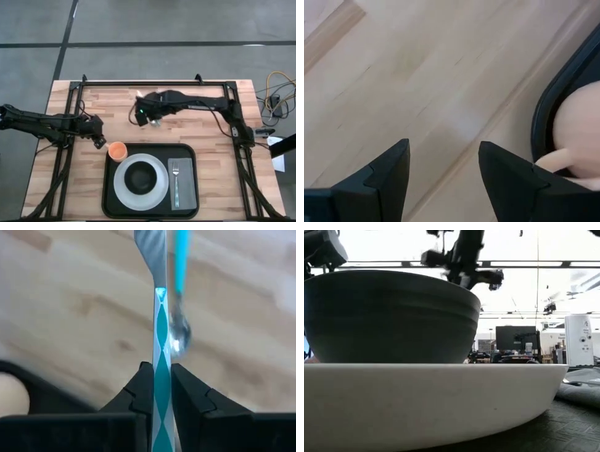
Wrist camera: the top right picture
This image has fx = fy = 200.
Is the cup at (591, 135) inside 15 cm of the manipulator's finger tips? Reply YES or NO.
YES

